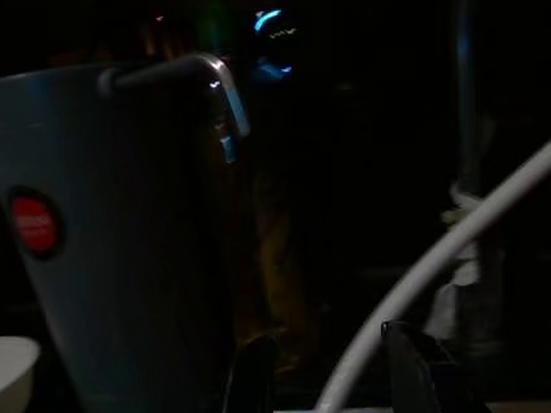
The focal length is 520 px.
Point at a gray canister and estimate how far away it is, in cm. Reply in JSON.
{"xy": [93, 168], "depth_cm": 30.4}
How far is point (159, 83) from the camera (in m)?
0.30
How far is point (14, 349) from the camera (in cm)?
42.0
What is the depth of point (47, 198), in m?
0.31
